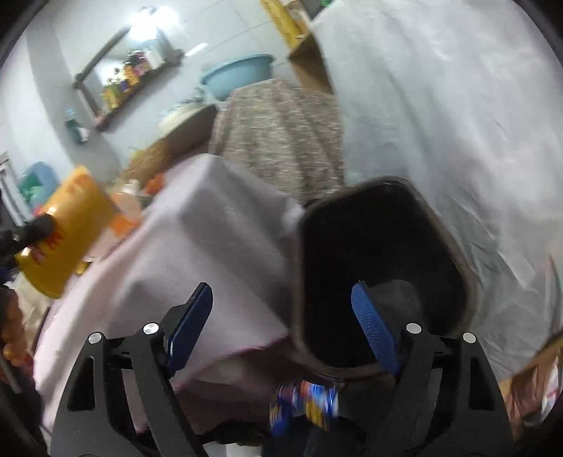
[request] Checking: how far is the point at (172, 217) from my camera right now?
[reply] Around 20.2 cm
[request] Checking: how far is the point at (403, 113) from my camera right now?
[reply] Around 28.5 cm
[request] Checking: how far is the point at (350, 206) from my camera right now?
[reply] Around 37.4 cm
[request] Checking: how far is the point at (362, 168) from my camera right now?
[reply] Around 61.0 cm
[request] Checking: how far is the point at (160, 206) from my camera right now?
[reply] Around 28.0 cm
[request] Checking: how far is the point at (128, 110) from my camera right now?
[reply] Around 96.7 cm
